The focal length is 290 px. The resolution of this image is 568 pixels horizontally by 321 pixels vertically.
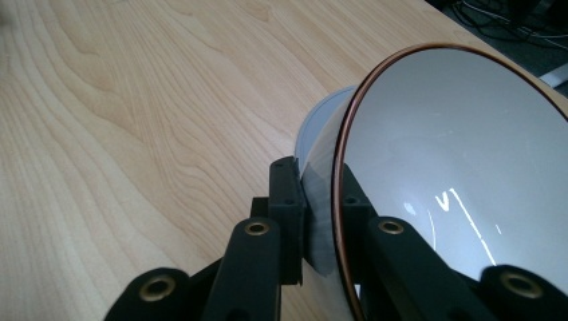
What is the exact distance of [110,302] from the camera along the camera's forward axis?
15.9cm

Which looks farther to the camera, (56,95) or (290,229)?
(56,95)

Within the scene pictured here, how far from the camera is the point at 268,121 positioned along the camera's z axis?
23.1cm

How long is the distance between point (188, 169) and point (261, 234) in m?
0.15

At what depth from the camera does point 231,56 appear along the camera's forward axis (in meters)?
0.27

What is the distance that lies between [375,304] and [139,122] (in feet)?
0.70

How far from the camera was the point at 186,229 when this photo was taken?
0.18m

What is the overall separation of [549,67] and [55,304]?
6.001 ft

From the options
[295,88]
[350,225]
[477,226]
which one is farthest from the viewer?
[295,88]

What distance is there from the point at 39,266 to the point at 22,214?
3.8 centimetres

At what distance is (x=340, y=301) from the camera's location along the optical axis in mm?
68

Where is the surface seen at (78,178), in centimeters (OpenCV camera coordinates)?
(-13.8, 1.2, 19.4)

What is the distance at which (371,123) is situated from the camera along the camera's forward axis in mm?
137

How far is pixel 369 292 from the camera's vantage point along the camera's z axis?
0.07 meters

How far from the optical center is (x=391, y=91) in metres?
0.12

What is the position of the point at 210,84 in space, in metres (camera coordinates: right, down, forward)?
(-0.061, -0.064, 0.246)

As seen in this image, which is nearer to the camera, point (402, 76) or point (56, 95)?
point (402, 76)

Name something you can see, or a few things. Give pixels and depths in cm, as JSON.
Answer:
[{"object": "flat grey plate", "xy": [312, 125], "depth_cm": 22.6}]
